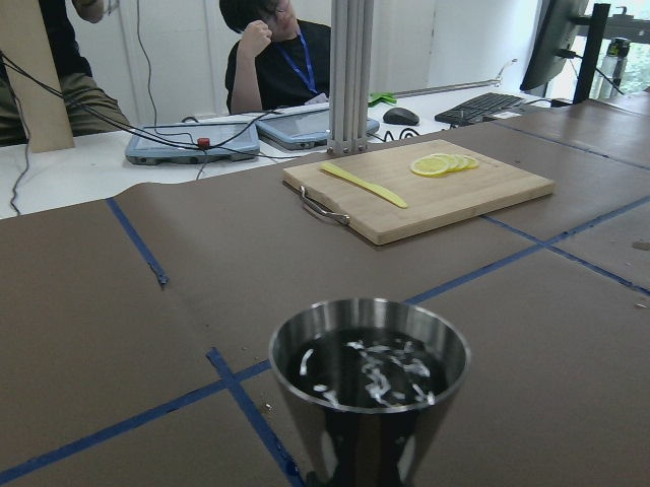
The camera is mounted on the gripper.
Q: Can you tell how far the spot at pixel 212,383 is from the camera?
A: 36.1 cm
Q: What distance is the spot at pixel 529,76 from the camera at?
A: 116.1 cm
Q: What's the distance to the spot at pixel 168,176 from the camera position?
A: 99.8 cm
